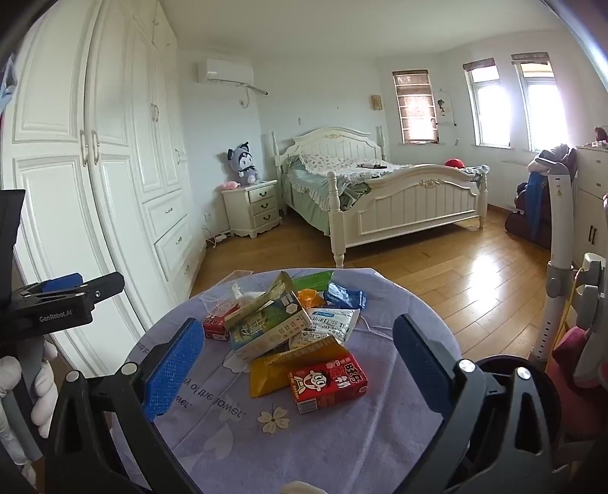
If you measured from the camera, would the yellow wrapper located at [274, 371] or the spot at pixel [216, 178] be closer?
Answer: yellow wrapper located at [274, 371]
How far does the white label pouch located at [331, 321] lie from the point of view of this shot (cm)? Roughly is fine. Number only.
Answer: 35
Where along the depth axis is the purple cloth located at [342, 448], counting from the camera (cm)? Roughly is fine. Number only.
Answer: 18
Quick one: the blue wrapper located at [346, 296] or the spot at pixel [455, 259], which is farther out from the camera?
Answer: spot at pixel [455, 259]
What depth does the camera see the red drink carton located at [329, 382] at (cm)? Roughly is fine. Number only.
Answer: 25
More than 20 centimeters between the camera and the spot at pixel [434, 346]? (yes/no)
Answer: no
